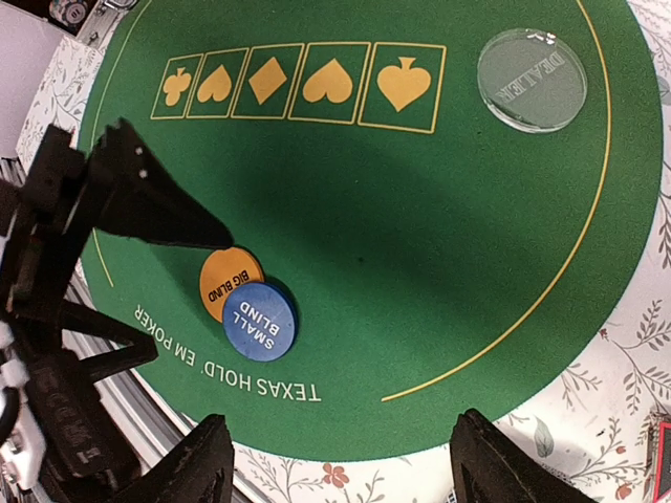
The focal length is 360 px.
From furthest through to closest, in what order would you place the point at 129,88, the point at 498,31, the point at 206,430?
1. the point at 129,88
2. the point at 498,31
3. the point at 206,430

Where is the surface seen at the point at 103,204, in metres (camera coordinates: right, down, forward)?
(-0.075, -0.014, 0.098)

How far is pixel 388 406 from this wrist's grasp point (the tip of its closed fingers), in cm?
9.6

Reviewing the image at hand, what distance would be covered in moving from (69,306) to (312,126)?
17.9 cm

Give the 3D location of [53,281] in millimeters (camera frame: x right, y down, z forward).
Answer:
(-101, 11, 100)

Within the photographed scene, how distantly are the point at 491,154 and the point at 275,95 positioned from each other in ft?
0.44

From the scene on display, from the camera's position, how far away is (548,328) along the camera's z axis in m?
0.15

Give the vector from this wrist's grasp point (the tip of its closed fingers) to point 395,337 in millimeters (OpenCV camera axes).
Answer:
(29, -7, 87)

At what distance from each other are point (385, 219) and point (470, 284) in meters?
0.06

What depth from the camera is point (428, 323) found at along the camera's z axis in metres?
0.17

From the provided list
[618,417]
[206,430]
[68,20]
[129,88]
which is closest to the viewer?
[206,430]

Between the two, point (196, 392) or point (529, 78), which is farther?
point (196, 392)

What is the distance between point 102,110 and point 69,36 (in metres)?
0.15

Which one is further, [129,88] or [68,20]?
[68,20]

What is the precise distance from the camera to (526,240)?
0.519 feet

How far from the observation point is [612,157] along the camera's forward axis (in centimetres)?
14.2

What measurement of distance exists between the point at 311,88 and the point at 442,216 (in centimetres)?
10.9

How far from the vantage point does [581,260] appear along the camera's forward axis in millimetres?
148

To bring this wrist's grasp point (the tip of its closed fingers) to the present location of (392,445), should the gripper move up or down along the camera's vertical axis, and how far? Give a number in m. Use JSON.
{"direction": "down", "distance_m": 0.057}

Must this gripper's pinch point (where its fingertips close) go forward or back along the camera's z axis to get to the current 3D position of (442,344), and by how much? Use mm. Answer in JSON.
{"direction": "forward", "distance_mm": 78}

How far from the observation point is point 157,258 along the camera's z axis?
242mm

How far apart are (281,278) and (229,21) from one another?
0.663 ft

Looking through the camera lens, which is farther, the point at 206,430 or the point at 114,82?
the point at 114,82

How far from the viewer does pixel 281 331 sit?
0.20m

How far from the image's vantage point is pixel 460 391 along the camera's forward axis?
6.56 inches

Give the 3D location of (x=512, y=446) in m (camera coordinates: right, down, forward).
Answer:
(0.041, 0.046, 0.068)

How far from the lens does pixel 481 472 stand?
0.241ft
